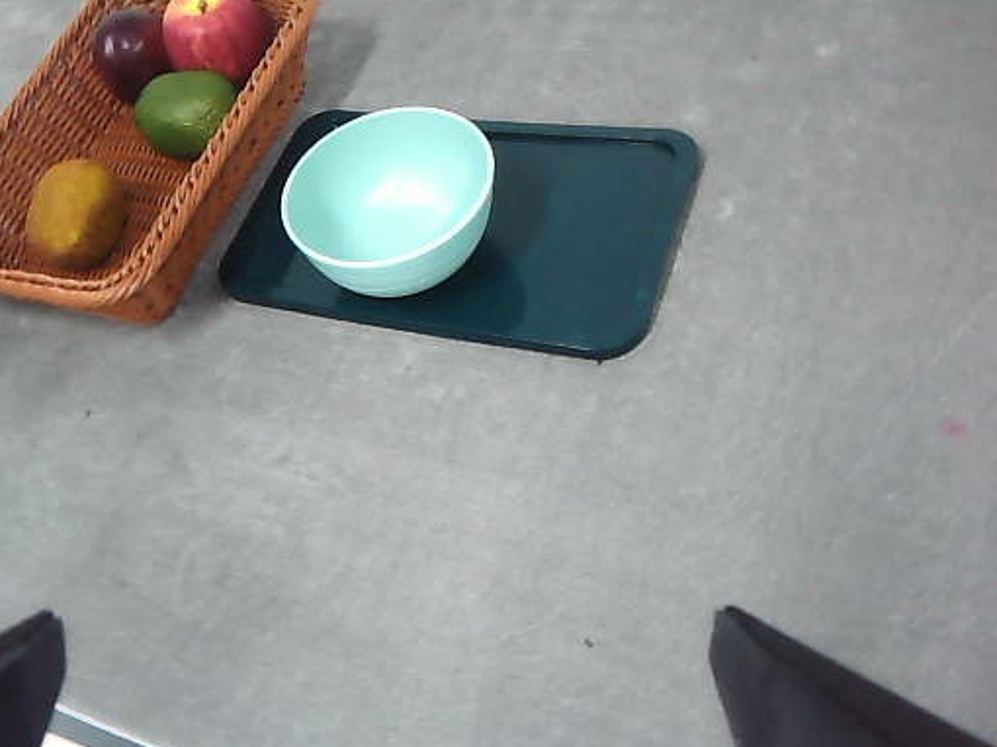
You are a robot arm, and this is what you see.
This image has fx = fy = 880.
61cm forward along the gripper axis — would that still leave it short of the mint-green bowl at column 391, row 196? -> No.
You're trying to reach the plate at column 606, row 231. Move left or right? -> Right.
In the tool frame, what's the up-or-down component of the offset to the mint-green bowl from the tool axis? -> Up: 0.9cm.
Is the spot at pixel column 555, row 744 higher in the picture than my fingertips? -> No.
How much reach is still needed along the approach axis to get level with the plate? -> Around 39.9cm.
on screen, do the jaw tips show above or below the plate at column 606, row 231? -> Below.
